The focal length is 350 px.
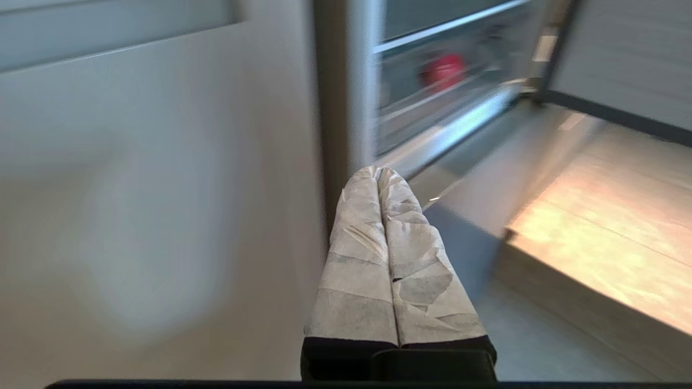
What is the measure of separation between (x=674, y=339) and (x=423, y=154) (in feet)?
4.075

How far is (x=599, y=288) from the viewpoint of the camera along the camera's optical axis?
1254mm

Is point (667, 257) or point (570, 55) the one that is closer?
point (570, 55)

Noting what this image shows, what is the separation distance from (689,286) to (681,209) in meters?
0.436

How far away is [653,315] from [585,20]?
1.091 metres

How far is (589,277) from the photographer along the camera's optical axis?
1.286m

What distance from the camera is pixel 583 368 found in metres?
1.089

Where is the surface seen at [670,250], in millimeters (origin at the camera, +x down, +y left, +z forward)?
(219, -1277, 1365)

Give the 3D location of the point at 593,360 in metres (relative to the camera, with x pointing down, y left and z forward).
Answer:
(0.524, -0.792, 1.104)

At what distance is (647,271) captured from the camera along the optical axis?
1301 millimetres

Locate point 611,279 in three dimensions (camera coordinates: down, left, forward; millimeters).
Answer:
(309, -980, 1278)

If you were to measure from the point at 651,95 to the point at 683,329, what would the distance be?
39.26 inches

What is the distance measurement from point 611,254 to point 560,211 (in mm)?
247

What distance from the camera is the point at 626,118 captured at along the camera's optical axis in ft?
2.178

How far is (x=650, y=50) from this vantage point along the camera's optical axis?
60.5 cm

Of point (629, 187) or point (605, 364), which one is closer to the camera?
point (605, 364)

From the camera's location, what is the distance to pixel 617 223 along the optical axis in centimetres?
146.7

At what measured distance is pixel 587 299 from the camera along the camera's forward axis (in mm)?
1226

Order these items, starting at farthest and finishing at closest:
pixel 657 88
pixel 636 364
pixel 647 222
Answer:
pixel 647 222, pixel 636 364, pixel 657 88

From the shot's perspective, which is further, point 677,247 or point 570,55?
point 677,247

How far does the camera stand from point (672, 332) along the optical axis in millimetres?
1150

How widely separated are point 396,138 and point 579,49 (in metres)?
0.452

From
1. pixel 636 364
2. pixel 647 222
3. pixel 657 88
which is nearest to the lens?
pixel 657 88
